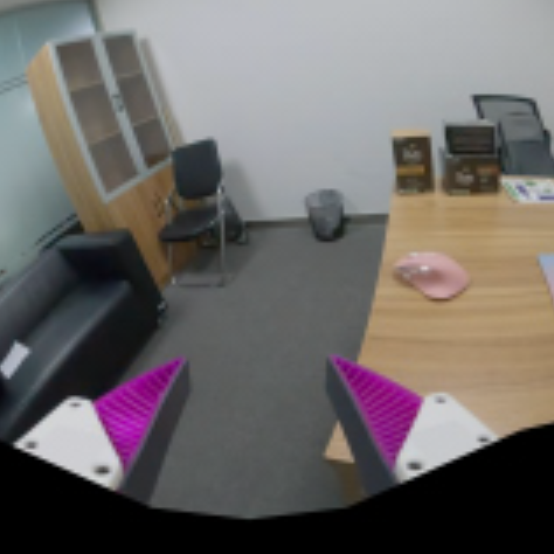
Compute the depth difference, the black sofa at [33, 324] minus the spot at pixel [187, 485].
0.41 metres
Estimate the real-world distance between the wooden desk at [489, 341] and the black sofa at [33, 324].
1.90 metres
Which is nearer in depth, the wooden cabinet at [103, 124] or the wooden desk at [489, 341]?
The wooden desk
How much distance separates the camera from the bin at [327, 208]?
1.89 metres
Do you think the pink mouse at [433, 275] or the spot at pixel [191, 26] is closer to the camera?
The pink mouse at [433, 275]
